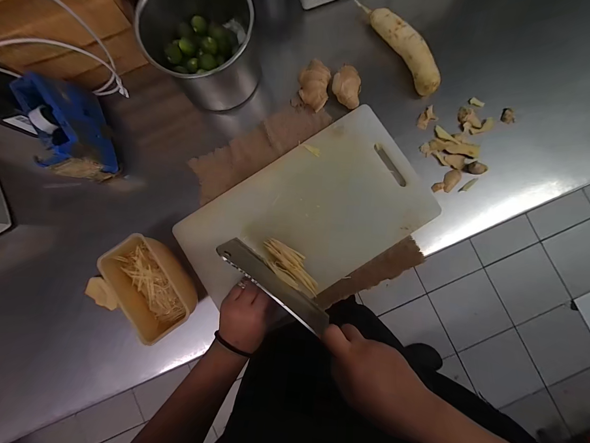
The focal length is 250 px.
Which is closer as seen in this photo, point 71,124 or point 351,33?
point 71,124

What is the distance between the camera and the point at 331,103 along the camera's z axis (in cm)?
41.6

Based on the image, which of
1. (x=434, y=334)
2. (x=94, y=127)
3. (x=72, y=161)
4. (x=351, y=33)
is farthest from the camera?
(x=434, y=334)

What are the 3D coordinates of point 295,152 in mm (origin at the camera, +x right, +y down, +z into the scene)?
(1, -110, 394)

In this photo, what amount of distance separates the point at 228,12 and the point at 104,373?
110.1cm

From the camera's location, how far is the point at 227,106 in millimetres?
415

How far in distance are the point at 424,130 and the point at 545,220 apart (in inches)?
65.42

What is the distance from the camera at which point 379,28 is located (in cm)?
40.2

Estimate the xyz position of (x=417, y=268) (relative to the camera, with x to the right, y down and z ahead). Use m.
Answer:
(0.591, 0.227, 1.202)

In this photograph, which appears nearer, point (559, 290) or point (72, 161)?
point (72, 161)

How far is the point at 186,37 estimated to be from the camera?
37.8cm

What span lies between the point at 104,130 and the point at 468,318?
57.79 inches

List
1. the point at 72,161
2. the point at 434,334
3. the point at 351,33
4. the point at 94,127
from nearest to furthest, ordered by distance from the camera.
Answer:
the point at 72,161 → the point at 94,127 → the point at 351,33 → the point at 434,334

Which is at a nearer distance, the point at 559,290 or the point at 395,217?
the point at 395,217

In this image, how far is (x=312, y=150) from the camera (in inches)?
15.42

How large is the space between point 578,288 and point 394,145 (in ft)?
5.72

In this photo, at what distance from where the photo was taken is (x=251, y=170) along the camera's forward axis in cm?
40.7

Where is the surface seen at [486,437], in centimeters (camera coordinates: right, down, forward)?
(17.2, 19.4, 22.5)

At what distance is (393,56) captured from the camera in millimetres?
423

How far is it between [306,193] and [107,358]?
0.94 m

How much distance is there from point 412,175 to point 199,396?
0.42 m

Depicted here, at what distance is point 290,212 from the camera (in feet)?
1.27

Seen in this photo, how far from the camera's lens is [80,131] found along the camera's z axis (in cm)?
36.2
